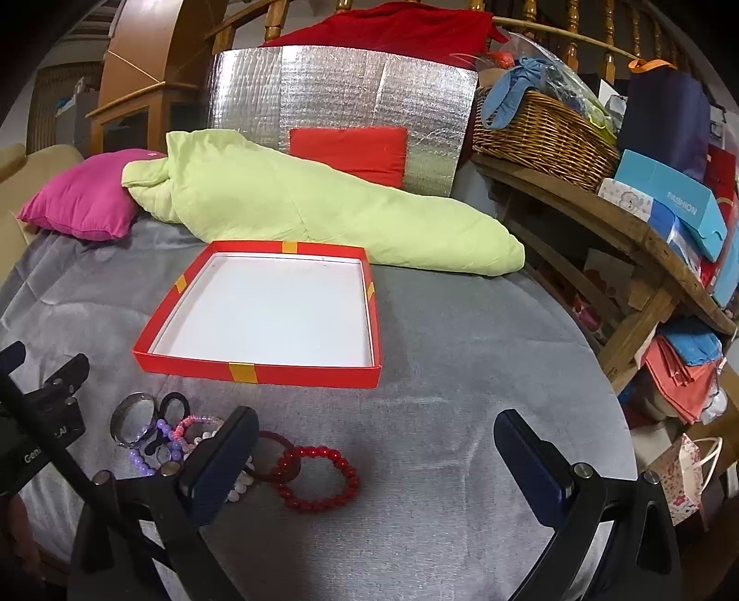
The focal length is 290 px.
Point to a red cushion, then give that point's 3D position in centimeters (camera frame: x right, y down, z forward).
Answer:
[349,153], at (-8.5, -58.9, 84.0)

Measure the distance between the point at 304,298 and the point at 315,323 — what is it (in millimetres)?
52

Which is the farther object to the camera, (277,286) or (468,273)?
(468,273)

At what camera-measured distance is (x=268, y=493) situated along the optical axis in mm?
180

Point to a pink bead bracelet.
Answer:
(196,423)

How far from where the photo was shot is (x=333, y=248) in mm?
458

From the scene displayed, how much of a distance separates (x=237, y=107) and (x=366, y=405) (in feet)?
3.74

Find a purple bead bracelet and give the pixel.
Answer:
[138, 458]

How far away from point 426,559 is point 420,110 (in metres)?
1.15

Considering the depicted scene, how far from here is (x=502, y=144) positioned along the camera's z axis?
1.953 feet

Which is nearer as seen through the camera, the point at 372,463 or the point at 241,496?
the point at 241,496

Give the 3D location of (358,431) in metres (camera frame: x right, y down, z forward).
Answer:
(-0.014, 0.093, 0.238)

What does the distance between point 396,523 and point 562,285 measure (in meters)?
1.05

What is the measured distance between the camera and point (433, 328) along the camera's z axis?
37.6 centimetres

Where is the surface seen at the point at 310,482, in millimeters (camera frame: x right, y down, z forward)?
(-50, 123, 195)

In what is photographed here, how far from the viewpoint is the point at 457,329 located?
15.10 inches

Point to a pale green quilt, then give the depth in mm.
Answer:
[324,213], 463 mm

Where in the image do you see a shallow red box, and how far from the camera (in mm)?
[259, 370], 244 mm

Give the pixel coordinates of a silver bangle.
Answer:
(132, 419)

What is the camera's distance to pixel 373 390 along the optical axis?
0.904 feet

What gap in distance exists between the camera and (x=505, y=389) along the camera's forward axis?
1.001 feet

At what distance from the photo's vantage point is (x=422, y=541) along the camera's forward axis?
0.554 feet

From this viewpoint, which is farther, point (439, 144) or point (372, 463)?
point (439, 144)
